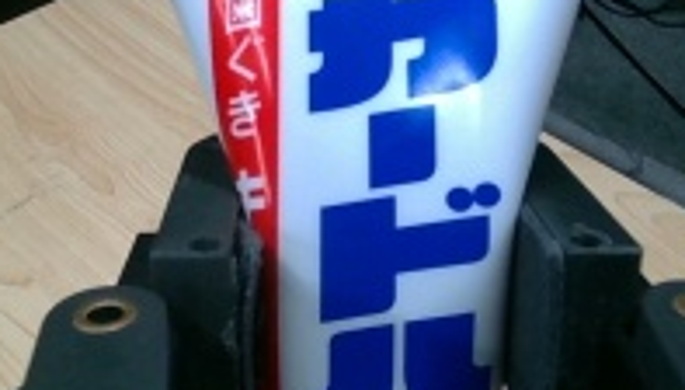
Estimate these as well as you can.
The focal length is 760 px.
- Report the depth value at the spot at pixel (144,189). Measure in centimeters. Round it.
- 37 centimeters
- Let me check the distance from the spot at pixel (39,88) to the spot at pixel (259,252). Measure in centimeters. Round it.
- 39 centimeters
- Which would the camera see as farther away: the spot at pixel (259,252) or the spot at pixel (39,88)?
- The spot at pixel (39,88)
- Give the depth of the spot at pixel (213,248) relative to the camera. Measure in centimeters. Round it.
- 7 centimeters
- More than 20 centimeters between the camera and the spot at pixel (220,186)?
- Nope
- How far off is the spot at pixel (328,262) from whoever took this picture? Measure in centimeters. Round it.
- 8 centimeters
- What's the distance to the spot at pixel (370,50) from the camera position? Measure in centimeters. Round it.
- 7 centimeters
